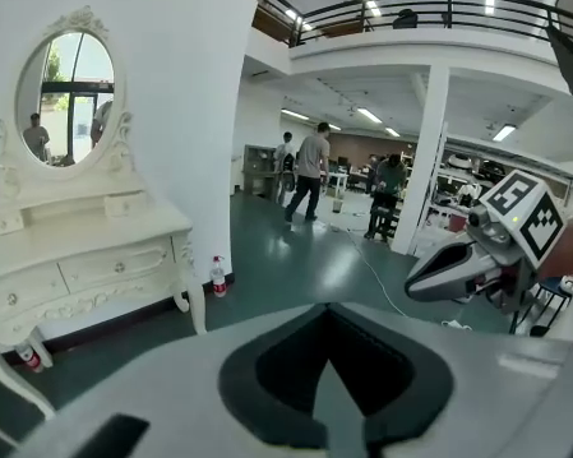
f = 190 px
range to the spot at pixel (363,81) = 2.95 meters.
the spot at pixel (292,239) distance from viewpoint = 2.63 meters.
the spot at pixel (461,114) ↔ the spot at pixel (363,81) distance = 2.06 meters.
